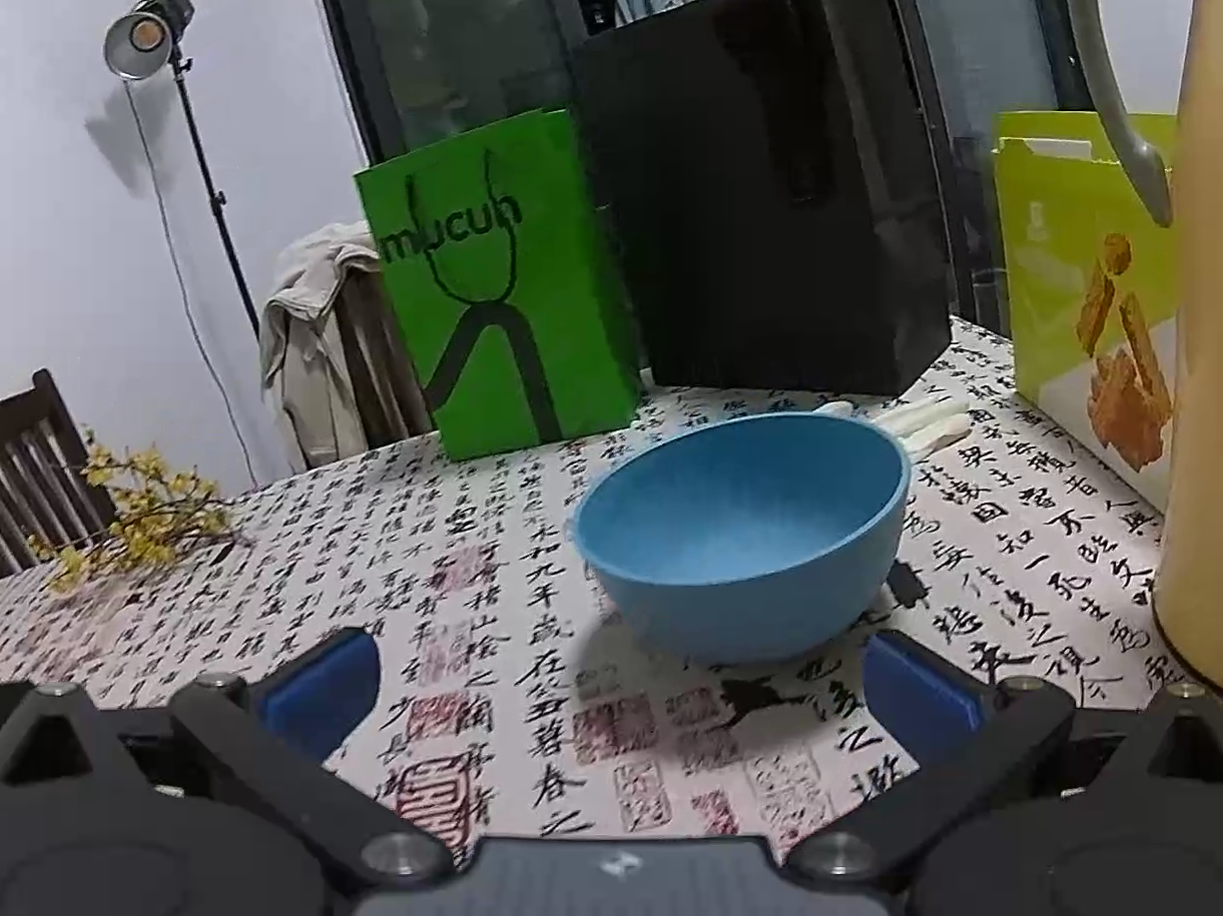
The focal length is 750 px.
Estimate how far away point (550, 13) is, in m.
1.865
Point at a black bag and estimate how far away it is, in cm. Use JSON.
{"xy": [773, 188], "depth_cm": 53.7}
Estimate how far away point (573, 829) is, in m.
0.262
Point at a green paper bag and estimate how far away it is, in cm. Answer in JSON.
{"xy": [503, 298], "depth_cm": 60.4}
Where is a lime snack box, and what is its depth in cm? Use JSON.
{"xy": [1084, 278], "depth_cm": 35.4}
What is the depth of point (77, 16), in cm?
132.3
